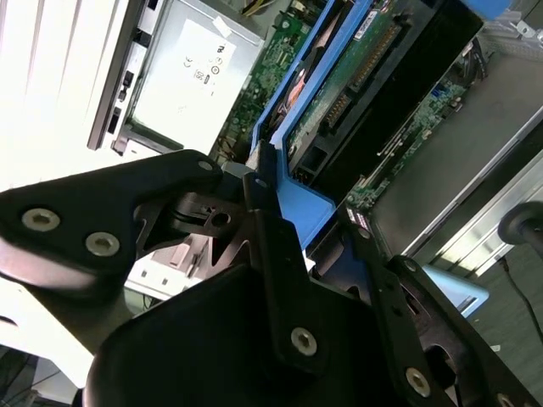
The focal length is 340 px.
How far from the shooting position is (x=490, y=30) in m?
0.339

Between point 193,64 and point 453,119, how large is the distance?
328mm

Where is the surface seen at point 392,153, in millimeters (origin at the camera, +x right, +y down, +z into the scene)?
(167, -66, 459)

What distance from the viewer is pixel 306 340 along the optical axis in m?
0.066

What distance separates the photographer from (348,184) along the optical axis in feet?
0.444

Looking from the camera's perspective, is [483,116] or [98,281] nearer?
[98,281]

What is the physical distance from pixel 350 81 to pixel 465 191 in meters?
0.261

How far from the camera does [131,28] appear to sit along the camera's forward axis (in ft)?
0.836

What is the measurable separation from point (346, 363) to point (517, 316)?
2.332m

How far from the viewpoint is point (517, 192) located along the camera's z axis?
515 millimetres

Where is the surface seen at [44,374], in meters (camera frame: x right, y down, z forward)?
(-1.286, 0.986, 1.890)

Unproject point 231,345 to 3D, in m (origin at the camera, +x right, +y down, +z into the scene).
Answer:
(-0.008, 0.028, 0.064)

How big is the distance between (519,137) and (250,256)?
0.317 meters

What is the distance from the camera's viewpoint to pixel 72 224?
68 mm

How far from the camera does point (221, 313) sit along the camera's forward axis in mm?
69

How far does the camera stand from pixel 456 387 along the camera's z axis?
87 mm

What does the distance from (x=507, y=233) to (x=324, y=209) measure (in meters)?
0.556

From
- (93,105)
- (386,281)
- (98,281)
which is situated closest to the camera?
(98,281)

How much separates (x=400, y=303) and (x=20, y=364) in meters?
2.472

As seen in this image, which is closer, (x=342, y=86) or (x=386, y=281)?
(x=386, y=281)

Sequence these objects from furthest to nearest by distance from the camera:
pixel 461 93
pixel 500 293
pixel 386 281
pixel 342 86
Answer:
pixel 500 293 → pixel 461 93 → pixel 342 86 → pixel 386 281

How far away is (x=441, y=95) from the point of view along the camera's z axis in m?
0.424

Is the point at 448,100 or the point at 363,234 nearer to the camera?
the point at 363,234
